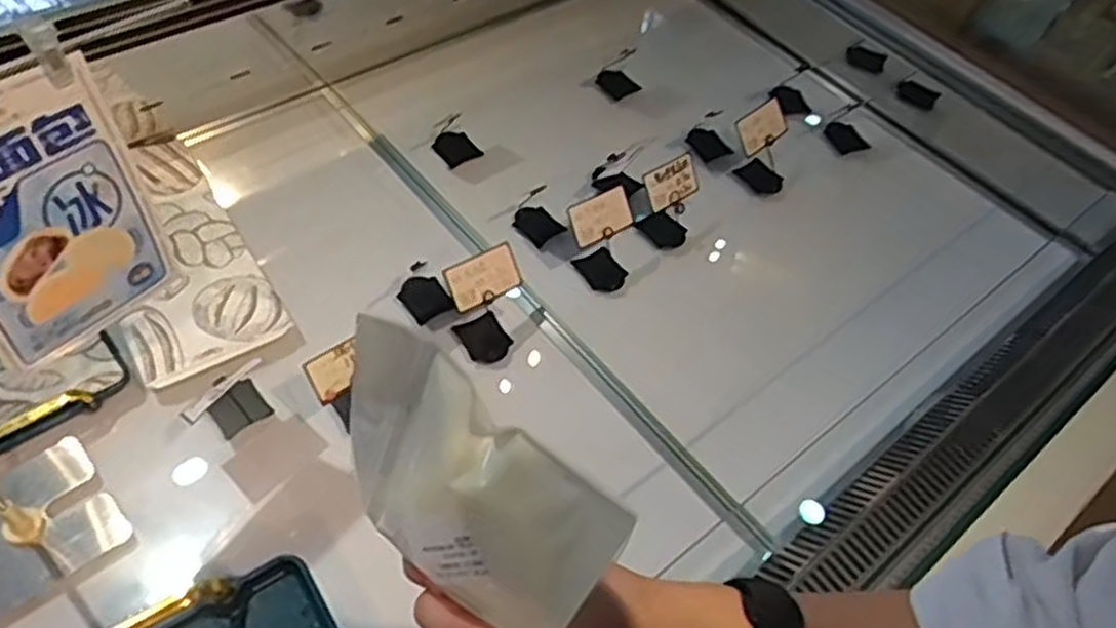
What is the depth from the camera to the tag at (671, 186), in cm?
99.4
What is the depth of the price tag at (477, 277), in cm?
87.1
